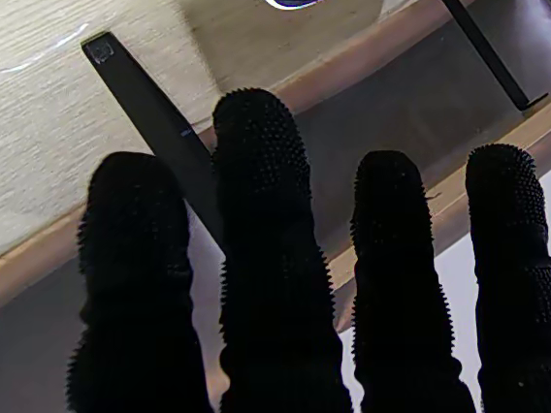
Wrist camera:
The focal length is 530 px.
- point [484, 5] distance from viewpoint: 50.3 centimetres
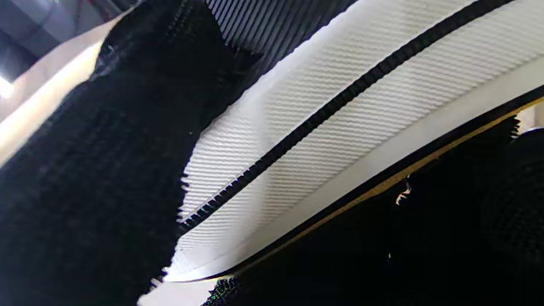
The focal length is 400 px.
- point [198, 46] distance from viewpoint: 8.0 centimetres
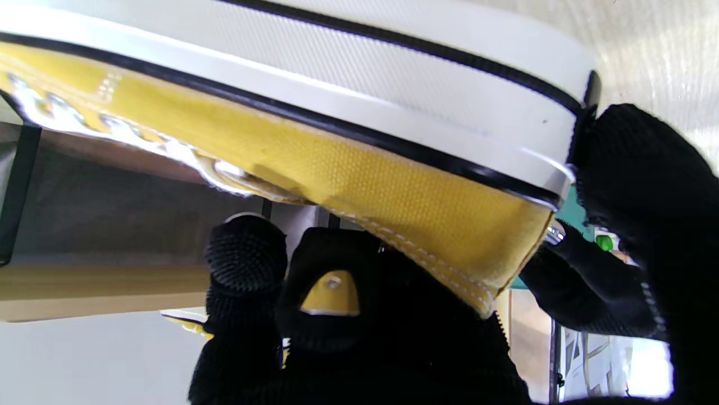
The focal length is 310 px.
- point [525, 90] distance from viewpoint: 6.4 centimetres
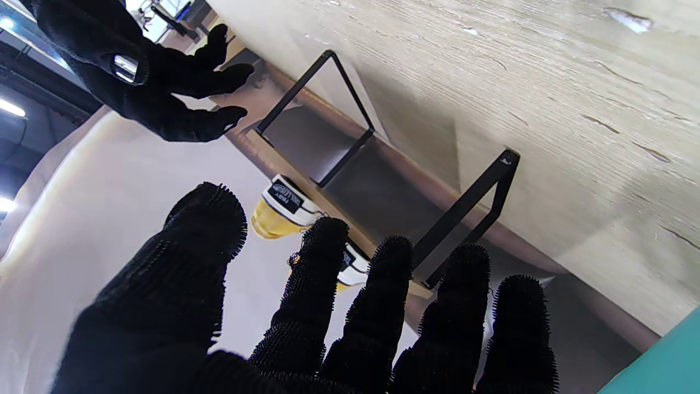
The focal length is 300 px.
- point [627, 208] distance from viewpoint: 21.5 centimetres
